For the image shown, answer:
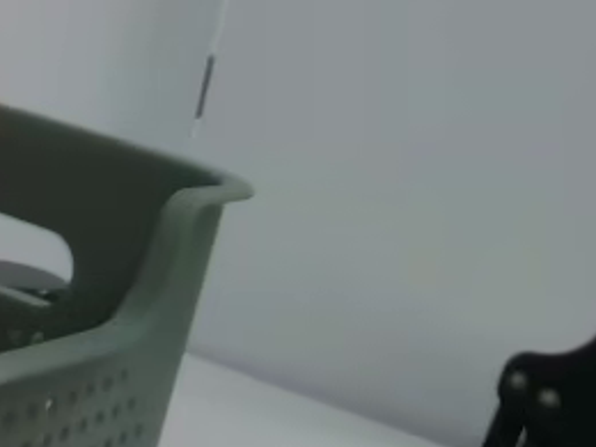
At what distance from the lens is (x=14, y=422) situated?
32.2cm

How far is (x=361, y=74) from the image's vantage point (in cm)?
92.3

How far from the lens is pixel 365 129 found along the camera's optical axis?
925 millimetres

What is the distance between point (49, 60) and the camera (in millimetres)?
767

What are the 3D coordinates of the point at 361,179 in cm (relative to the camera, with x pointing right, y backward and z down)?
(4.2, -92.9, -2.9)

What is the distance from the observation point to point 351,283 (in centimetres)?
93.6

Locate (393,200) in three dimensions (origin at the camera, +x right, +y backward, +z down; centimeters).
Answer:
(6.3, -92.3, -1.5)

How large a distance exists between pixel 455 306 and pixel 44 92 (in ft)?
1.016

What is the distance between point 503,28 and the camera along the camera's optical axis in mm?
891

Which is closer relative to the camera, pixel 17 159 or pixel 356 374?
pixel 17 159

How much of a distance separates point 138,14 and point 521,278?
0.294 metres

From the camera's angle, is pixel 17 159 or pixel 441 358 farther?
pixel 441 358

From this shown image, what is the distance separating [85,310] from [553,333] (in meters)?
0.494

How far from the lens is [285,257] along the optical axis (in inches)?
37.41

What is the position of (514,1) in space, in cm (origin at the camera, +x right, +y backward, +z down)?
(13.5, -88.8, -13.9)

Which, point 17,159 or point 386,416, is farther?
point 386,416

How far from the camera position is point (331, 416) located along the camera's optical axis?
909mm

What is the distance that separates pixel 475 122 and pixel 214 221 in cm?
52.8

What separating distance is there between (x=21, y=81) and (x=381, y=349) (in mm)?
320

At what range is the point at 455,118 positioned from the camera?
906 mm

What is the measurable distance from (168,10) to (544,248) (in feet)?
0.924
